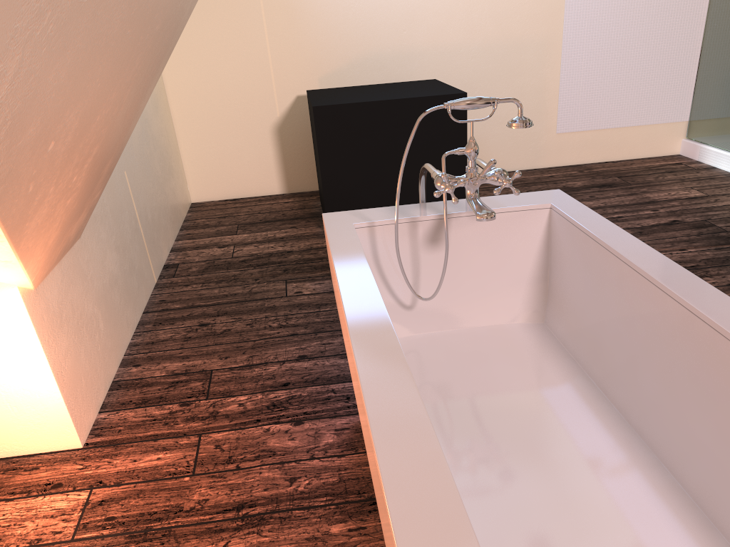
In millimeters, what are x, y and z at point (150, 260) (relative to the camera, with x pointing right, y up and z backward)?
(-1127, 202, -3322)

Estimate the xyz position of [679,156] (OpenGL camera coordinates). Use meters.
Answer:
(2.50, 1.13, -5.02)

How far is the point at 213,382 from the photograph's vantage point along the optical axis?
2.41 meters

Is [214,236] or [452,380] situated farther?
[214,236]

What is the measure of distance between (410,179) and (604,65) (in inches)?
80.7

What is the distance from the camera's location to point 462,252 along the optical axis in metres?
2.00

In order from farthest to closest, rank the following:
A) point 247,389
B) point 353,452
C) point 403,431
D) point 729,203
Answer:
point 729,203
point 247,389
point 353,452
point 403,431

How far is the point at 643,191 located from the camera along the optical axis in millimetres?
4229

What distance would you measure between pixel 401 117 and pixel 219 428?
2166 millimetres

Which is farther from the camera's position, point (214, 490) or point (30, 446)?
point (30, 446)

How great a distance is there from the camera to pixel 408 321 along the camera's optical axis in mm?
2023

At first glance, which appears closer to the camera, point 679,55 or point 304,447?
point 304,447

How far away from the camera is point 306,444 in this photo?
204 cm

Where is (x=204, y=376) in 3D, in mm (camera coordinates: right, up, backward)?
(-624, -303, -2461)

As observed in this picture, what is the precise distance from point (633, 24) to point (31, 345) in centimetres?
453

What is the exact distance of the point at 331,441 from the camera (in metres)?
2.05

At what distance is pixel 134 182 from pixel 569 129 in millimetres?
3288

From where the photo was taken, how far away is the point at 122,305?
2740 mm

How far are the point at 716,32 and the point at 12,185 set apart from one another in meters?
4.99

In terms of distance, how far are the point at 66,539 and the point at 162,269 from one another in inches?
78.6

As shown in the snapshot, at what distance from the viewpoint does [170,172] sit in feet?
13.6

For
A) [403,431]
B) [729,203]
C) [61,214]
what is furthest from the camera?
[729,203]

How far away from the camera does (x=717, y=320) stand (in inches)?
48.3
